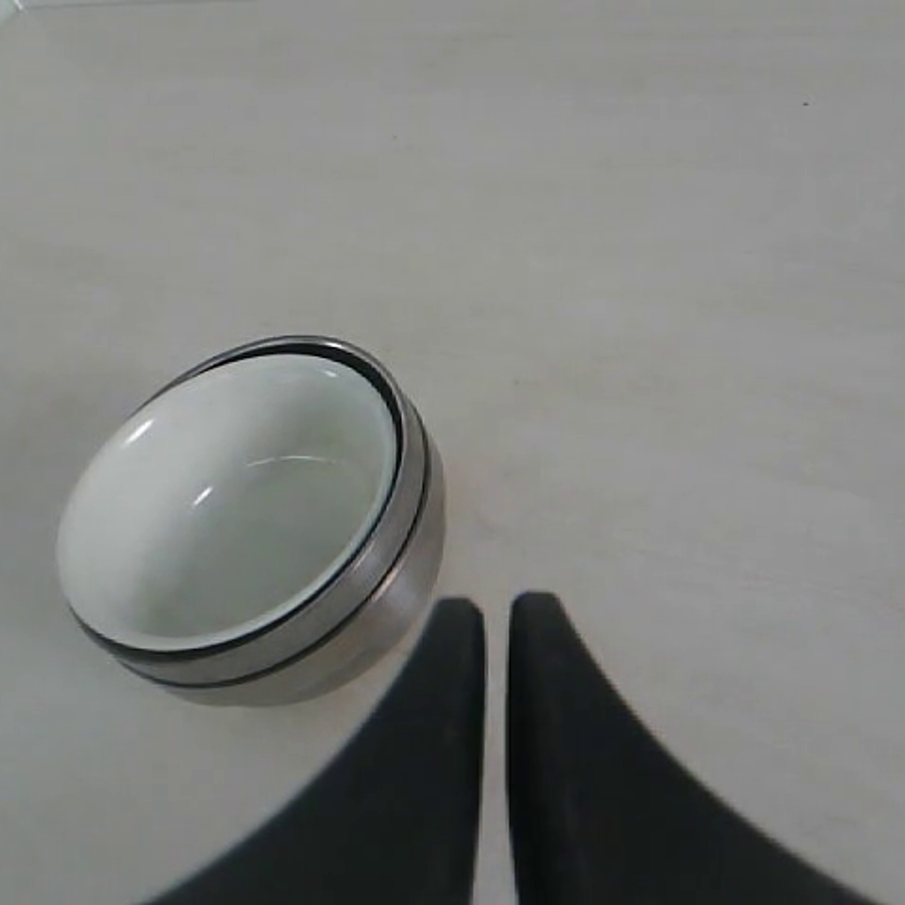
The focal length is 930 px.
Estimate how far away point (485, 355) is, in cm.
44.9
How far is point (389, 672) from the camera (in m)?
0.361
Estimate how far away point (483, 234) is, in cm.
50.4
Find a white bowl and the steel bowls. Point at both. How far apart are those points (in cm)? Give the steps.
White bowl: at (219, 513), depth: about 37.3 cm
Steel bowls: at (396, 577), depth: about 32.0 cm
Gap in the image plane: about 7.8 cm
Depth gap = 37.3 - 32.0 = 5.3 cm
Total distance = sqrt(gap in the image plane^2 + depth gap^2) = sqrt(7.8^2 + 5.3^2) = 9.4 cm
